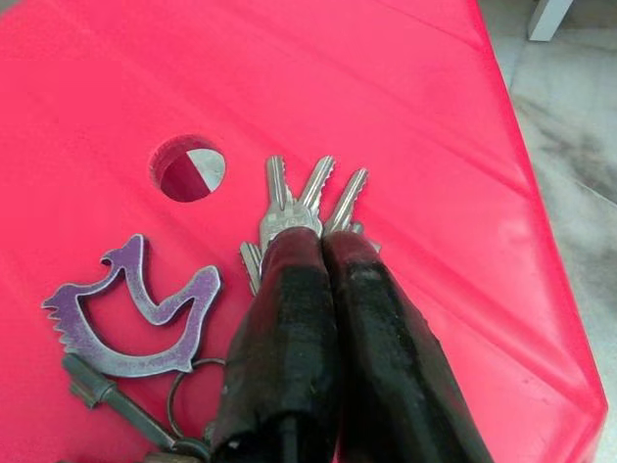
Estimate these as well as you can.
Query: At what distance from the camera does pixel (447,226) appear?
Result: 12.1 centimeters.
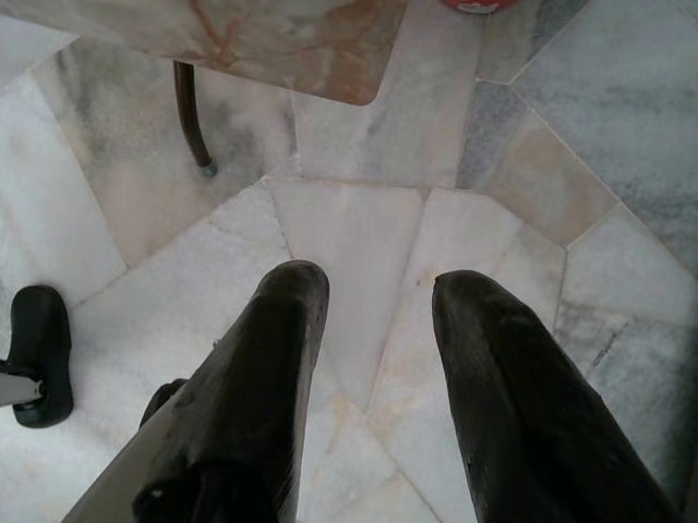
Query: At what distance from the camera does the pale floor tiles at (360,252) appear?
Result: 65.5 centimeters.
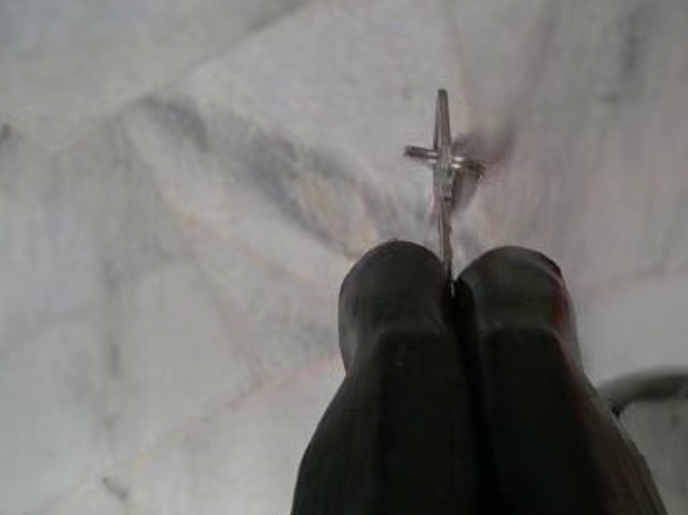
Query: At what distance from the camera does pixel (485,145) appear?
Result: 63.8 centimeters.
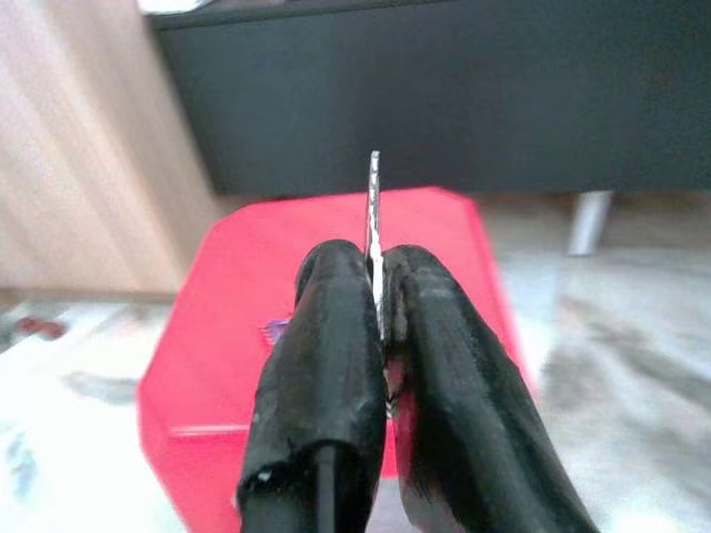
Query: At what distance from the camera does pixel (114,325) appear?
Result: 98.2 centimeters.
